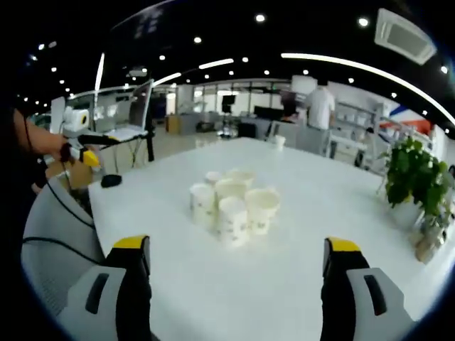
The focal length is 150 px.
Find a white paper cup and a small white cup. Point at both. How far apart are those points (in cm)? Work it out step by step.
White paper cup: at (263, 202), depth ≈ 29.5 cm
Small white cup: at (280, 140), depth ≈ 98.2 cm
Offset across the image ≈ 38.0 cm
Depth offset = 98.2 - 29.5 = 68.7 cm
Straight-line distance = √(offset across the image² + depth offset²) = √(38.0² + 68.7²) = 78.5 cm
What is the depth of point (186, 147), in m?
3.79
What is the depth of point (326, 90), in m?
1.83
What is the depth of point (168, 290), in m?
0.17
